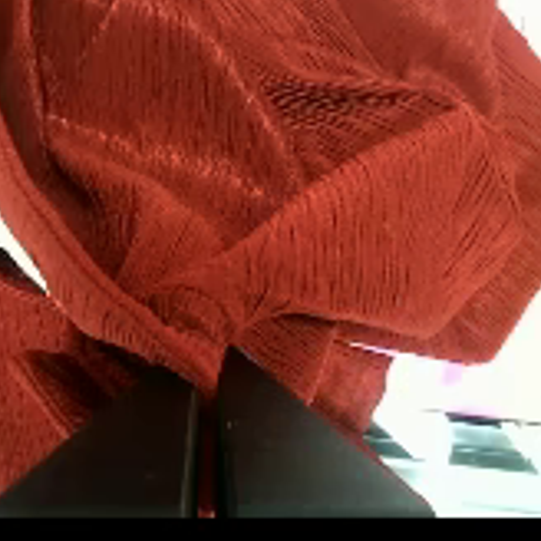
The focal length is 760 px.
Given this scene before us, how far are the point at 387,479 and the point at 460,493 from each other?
24.5cm

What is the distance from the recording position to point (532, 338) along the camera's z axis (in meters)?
0.351

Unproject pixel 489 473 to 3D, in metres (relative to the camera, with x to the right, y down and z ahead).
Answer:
(0.105, 0.098, 0.375)

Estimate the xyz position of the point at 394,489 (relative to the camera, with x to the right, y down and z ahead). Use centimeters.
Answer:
(2.4, 4.3, 15.0)

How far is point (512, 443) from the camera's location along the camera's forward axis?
37.0 centimetres

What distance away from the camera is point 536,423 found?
1.199ft

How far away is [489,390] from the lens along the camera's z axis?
0.361 metres

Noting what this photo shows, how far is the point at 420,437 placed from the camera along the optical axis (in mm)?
373

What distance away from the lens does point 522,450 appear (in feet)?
1.215

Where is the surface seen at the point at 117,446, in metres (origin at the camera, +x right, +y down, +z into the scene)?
(-0.034, 0.039, 0.163)

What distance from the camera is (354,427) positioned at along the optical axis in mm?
345

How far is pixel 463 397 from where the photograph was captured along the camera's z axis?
364mm

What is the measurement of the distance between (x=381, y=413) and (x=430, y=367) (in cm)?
3.3

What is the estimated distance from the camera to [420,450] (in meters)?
0.375
